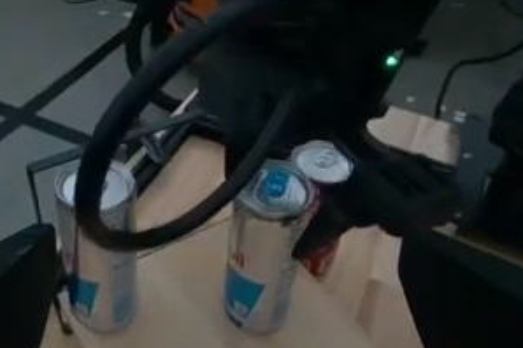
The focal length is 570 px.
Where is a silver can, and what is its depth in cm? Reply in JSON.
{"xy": [274, 201], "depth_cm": 36.4}
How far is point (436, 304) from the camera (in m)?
0.095
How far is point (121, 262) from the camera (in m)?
0.382
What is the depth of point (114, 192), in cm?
36.9
